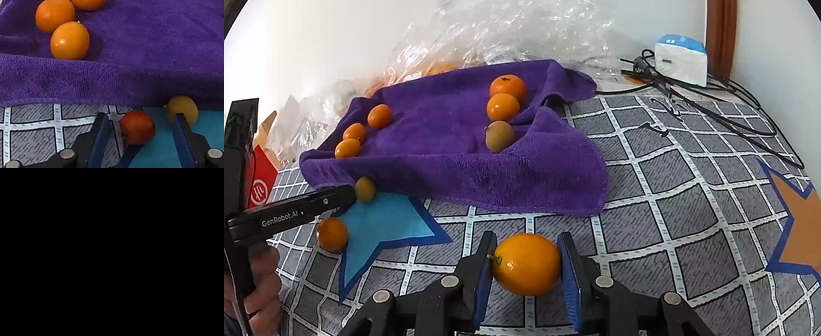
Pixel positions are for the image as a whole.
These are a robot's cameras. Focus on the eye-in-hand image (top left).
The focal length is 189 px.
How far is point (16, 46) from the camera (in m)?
0.125
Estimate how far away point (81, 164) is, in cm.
6.7
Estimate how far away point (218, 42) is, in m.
0.207
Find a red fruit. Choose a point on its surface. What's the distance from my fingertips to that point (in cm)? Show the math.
Where the fingertips would meet: at (140, 118), depth ≈ 13.1 cm
Red fruit: at (138, 126), depth ≈ 11.4 cm
Forward = object depth - fingertip depth = 11.4 - 13.1 = -1.7 cm
Right of the fingertips ≈ -0.1 cm
Down from the fingertips ≈ 0.1 cm
Straight-line distance = √(forward² + right² + down²) = √((-1.7)² + (-0.1)² + 0.1²) = 1.7 cm
